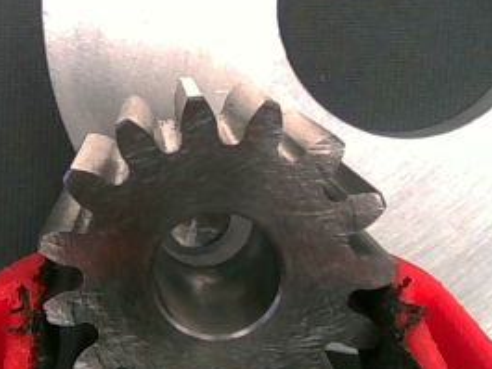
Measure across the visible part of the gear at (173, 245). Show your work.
Actual size ≈ 4.0 cm
Edge pixels: (65, 192), (371, 344)
Apparent size = sqrt((371 - 65)^2 + (344 - 192)^2) = 342 px
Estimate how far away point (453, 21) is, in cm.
13.6
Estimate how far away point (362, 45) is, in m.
0.14
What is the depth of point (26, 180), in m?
0.14
